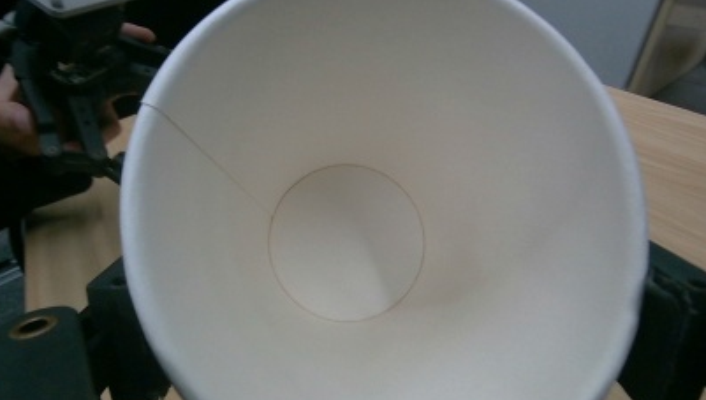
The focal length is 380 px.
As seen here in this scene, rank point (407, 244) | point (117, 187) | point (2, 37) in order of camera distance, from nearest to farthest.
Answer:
point (407, 244) < point (2, 37) < point (117, 187)

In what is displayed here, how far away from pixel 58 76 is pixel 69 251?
16.7cm

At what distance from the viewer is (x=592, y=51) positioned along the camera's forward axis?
4.202 ft

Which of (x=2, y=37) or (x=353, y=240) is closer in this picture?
(x=353, y=240)

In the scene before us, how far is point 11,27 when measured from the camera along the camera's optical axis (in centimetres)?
22.3

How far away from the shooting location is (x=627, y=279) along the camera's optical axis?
0.065 m

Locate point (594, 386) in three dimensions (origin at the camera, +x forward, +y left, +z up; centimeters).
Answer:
(6.1, -3.8, -3.0)

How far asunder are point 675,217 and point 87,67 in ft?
1.378

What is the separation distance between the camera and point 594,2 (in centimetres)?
122.4

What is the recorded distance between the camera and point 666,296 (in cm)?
6.2

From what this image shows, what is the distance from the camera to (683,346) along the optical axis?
0.061m

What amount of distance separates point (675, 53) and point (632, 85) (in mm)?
228

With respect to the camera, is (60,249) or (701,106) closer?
(60,249)

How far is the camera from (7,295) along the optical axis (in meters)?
1.042

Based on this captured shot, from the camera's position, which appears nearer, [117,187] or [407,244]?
[407,244]

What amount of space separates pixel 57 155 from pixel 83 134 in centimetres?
2.0

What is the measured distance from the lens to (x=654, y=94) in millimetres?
1382

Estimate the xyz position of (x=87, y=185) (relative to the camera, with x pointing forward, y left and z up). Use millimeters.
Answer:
(333, 236, 13)

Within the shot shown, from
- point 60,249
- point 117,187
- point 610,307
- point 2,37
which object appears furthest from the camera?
point 117,187

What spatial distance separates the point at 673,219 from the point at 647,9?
1199 mm

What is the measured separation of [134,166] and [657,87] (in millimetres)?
1770

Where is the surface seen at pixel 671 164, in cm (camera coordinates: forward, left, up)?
(32.6, -27.1, 3.0)

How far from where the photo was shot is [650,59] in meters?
1.202
